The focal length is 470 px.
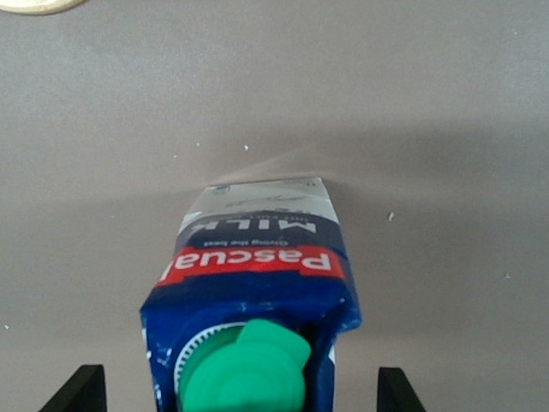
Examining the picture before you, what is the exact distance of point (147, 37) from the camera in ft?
0.919

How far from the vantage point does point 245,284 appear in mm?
122

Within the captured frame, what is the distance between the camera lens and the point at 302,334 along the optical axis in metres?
0.116

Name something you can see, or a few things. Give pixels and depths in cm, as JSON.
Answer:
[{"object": "carton", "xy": [261, 256], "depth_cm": 13.9}, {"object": "green cap", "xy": [244, 387], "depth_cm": 10.9}]

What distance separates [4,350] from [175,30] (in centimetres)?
24.9

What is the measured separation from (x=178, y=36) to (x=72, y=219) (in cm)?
13.5

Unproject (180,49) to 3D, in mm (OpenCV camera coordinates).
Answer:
(-56, -94, 282)

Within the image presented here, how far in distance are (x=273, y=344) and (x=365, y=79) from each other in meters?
0.216

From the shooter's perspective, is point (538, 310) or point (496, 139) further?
point (538, 310)

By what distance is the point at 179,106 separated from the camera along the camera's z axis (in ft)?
0.948

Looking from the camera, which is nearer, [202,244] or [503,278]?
[202,244]

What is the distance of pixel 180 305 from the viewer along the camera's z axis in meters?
0.115

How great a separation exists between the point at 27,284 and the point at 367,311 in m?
0.233

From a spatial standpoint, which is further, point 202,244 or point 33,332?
point 33,332

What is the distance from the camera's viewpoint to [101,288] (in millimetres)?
313

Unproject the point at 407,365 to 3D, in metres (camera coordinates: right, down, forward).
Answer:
(0.095, 0.114, 0.329)

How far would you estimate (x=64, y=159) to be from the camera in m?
0.294

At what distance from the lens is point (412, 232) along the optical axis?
30.8 centimetres
